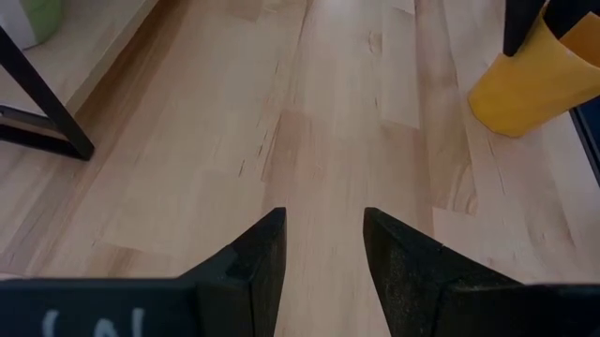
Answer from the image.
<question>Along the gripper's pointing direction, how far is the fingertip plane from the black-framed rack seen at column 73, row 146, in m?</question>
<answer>0.088</answer>
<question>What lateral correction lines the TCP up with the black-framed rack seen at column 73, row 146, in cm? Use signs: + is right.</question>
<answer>-15.6</answer>
